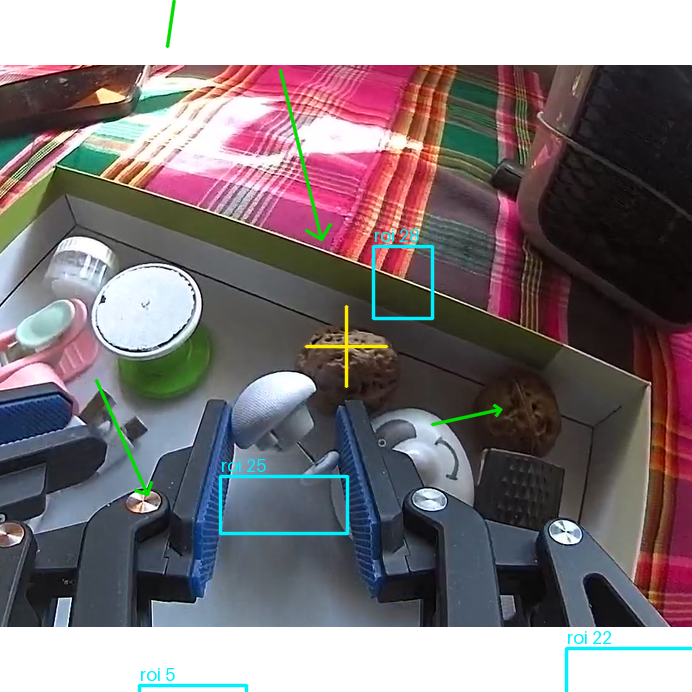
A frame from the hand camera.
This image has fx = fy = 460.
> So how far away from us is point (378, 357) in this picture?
0.129 m
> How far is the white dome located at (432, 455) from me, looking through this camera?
0.122 m
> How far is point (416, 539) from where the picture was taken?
0.079 m
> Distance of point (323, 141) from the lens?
0.225 m
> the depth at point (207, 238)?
0.151 m
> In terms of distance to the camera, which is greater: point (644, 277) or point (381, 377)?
point (644, 277)
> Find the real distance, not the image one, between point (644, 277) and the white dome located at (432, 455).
0.126 m
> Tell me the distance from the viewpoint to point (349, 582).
0.121 m
